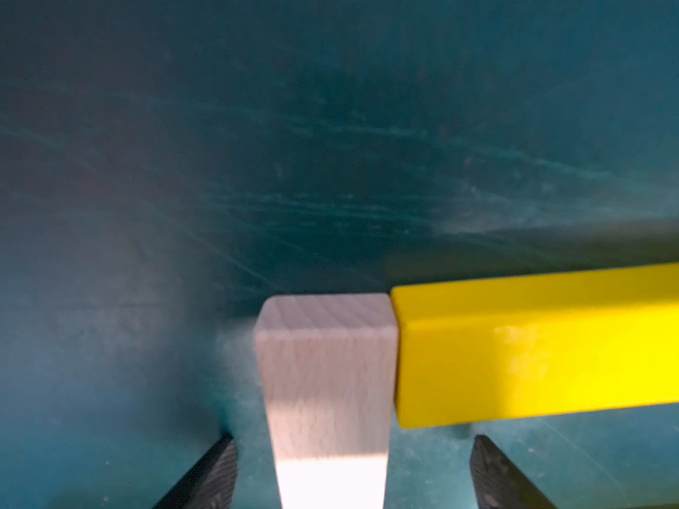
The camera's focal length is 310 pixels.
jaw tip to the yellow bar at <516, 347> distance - 5.6 cm
